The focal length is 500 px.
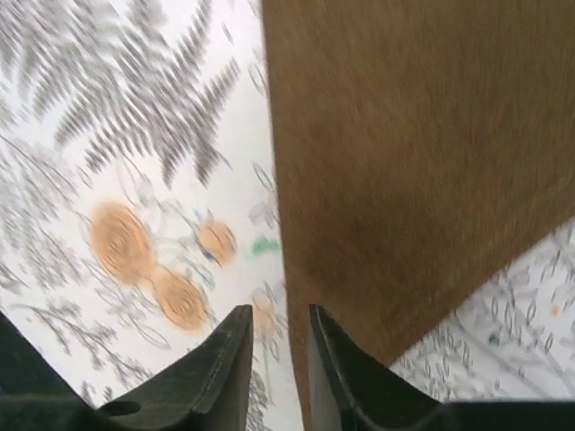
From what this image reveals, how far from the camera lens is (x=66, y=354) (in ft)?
0.92

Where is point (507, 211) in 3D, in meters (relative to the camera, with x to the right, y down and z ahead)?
(0.067, -0.001, 0.150)

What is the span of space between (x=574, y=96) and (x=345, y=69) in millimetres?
66

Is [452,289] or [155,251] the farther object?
[155,251]

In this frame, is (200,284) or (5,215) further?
(5,215)

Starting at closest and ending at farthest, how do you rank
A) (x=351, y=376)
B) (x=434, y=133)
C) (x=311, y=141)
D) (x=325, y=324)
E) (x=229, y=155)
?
(x=351, y=376)
(x=325, y=324)
(x=434, y=133)
(x=311, y=141)
(x=229, y=155)

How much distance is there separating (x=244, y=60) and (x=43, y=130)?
119mm

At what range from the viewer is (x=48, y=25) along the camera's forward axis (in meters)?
0.22

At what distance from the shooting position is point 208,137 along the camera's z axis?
19.7cm

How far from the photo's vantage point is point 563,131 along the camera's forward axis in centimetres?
13.9

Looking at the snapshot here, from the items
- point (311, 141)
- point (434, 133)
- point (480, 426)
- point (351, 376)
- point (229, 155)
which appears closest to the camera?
point (480, 426)

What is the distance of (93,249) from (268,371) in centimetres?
10.7

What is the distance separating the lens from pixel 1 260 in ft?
0.94

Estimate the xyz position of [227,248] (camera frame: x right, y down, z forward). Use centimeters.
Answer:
(-2.5, 1.4, 20.6)

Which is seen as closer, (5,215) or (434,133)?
(434,133)

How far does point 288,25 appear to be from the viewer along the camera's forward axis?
0.17 m

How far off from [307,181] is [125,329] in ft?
0.44

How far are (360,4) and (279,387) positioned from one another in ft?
0.50

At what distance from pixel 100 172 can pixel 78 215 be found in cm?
3.0

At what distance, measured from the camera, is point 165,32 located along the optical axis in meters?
0.19

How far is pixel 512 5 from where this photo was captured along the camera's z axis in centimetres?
13.7

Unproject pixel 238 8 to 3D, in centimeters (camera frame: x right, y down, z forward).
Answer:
(-1.7, -7.2, 17.8)

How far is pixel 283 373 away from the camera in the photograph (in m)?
0.21
